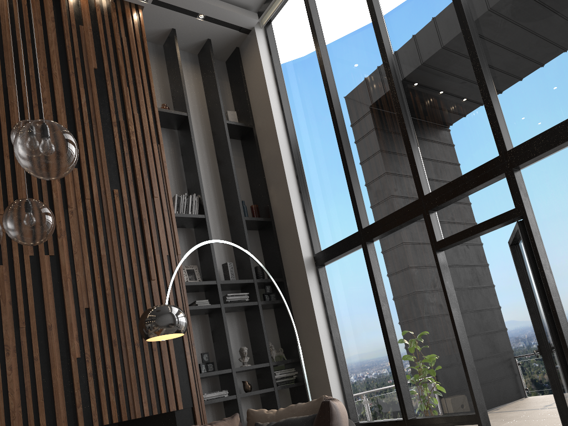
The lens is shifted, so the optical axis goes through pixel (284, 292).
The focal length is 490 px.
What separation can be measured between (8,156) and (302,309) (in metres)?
3.46

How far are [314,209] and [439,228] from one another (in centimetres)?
189

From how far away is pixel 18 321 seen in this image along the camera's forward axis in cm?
421

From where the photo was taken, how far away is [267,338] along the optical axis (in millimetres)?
5790

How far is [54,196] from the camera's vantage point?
463cm

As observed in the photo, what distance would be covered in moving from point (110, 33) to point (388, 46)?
313 centimetres

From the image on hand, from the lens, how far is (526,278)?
15.0ft

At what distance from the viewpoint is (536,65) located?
3.83m

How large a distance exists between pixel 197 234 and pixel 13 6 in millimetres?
2952

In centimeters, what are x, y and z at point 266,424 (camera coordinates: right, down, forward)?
(-14, 106, 388)

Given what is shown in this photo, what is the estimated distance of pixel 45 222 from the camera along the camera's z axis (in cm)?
241

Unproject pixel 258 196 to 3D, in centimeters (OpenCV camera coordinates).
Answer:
(-35, -129, 654)

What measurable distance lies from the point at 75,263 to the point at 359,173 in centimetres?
312

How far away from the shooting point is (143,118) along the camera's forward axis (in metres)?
5.44

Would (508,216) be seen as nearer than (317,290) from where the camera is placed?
Yes

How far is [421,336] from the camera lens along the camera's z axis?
15.9 ft

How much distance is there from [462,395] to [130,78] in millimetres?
4889

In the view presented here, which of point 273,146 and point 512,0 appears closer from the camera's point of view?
point 512,0

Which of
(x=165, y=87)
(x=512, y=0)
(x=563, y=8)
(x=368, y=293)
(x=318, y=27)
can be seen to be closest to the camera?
(x=563, y=8)

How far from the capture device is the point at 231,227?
6.29 m

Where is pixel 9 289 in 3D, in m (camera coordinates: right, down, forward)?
(-2.39, -0.02, 4.23)

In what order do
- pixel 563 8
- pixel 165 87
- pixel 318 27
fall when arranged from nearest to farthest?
1. pixel 563 8
2. pixel 318 27
3. pixel 165 87

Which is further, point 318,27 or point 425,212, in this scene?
point 318,27
